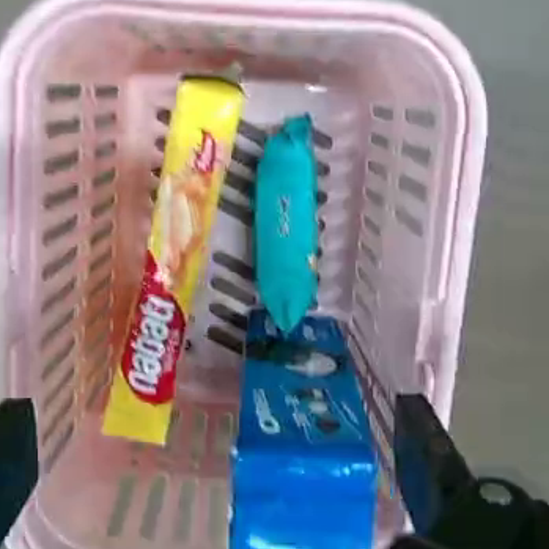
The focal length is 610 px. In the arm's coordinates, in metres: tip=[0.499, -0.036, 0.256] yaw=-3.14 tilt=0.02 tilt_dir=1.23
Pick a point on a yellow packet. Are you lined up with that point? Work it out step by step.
Yellow packet: pixel (208, 101)
Where the gripper would land: (244, 217)
Offset right in the image ≈ -0.014 m
Offset up in the image ≈ 0.076 m
Image right, in the arm's axes = (cos(yaw), sin(yaw)) = (cos(-3.14), sin(-3.14)) = (-1.000, -0.002)
Image up, in the arm's axes = (-sin(yaw), cos(yaw)) = (0.002, -1.000)
Move = offset right · image right + offset up · image up = -0.014 · (-1.000, -0.002) + 0.076 · (0.002, -1.000) = (0.014, -0.076) m
New position = tip + move = (0.499, -0.036) + (0.014, -0.076) = (0.513, -0.112) m
Length of the move = √(0.014² + (-0.076)²) = 0.077 m
Lined up (within 0.02 m)? 0.077 ≥ 0.02, so no
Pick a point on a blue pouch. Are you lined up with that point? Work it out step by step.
Blue pouch: pixel (285, 176)
Where the gripper would land: (244, 217)
Offset right in the image ≈ 0.025 m
Offset up in the image ≈ 0.033 m
Image right, in the arm's axes = (cos(yaw), sin(yaw)) = (cos(-3.14), sin(-3.14)) = (-1.000, -0.002)
Image up, in the arm's axes = (-sin(yaw), cos(yaw)) = (0.002, -1.000)
Move = offset right · image right + offset up · image up = 0.025 · (-1.000, -0.002) + 0.033 · (0.002, -1.000) = (-0.025, -0.033) m
New position = tip + move = (0.499, -0.036) + (-0.025, -0.033) = (0.474, -0.069) m
Length of the move = √((-0.025)² + (-0.033)²) = 0.041 m
Lined up (within 0.02 m)? 0.041 ≥ 0.02, so no
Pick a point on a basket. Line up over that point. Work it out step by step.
Basket: pixel (88, 66)
Where the gripper would land: (244, 217)
Offset right in the image ≈ -0.075 m
Offset up in the image ≈ 0.094 m
Image right, in the arm's axes = (cos(yaw), sin(yaw)) = (cos(-3.14), sin(-3.14)) = (-1.000, -0.002)
Image up, in the arm's axes = (-sin(yaw), cos(yaw)) = (0.002, -1.000)
Move = offset right · image right + offset up · image up = -0.075 · (-1.000, -0.002) + 0.094 · (0.002, -1.000) = (0.075, -0.094) m
New position = tip + move = (0.499, -0.036) + (0.075, -0.094) = (0.574, -0.130) m
Length of the move = √(0.075² + (-0.094)²) = 0.120 m
Lined up already (within 0.02 m)? 0.120 ≥ 0.02, so no
